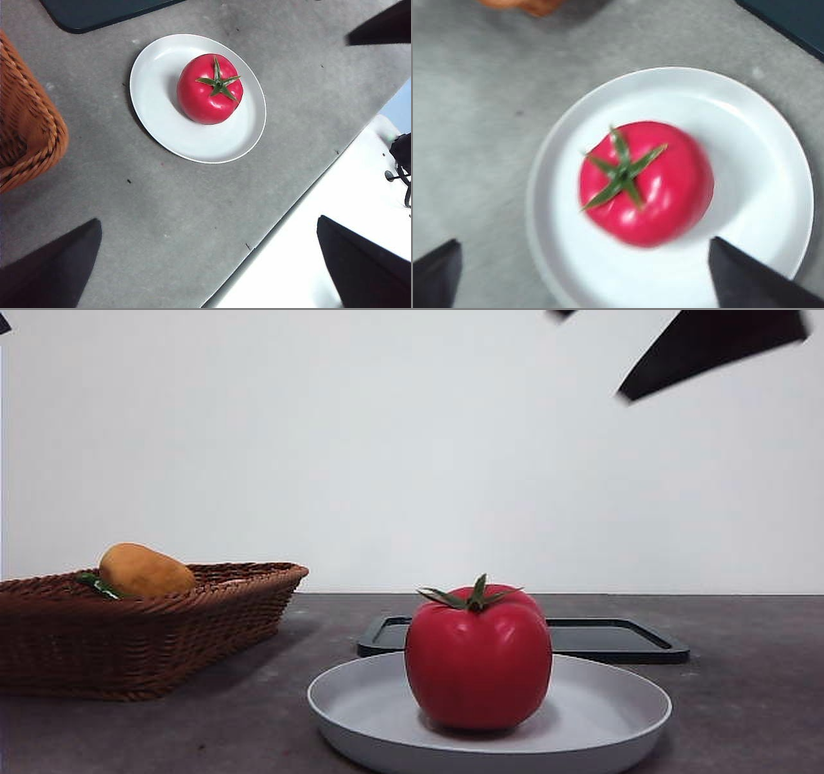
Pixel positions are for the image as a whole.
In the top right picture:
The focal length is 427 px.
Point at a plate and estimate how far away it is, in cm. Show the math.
Location: (767, 206)
Endpoints: (558, 301), (775, 110)
Span in pixels = sqrt((775 - 558)^2 + (301 - 110)^2) = 289 px
Actual span ≈ 19.1 cm
Depth = focal length * actual span / span in pixels = 427 * 19.1 / 289 = 28.2 cm
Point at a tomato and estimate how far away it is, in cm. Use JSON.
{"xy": [646, 181], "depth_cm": 24.3}
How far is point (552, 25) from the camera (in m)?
0.381
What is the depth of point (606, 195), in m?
0.249
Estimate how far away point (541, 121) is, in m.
0.352
